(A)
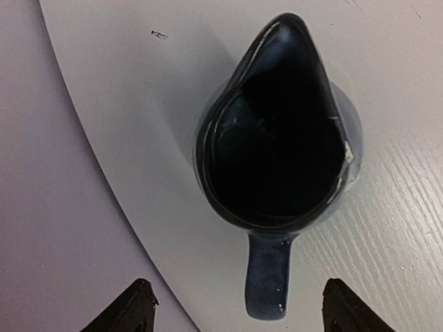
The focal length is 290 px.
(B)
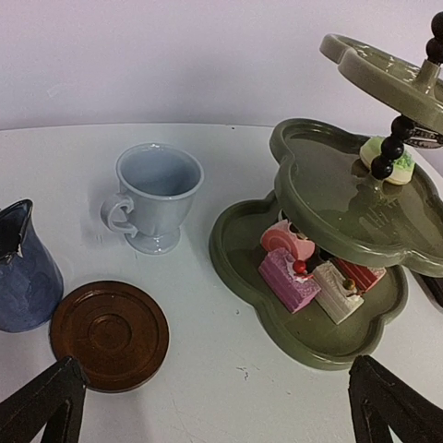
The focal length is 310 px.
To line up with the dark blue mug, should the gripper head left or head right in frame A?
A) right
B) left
A
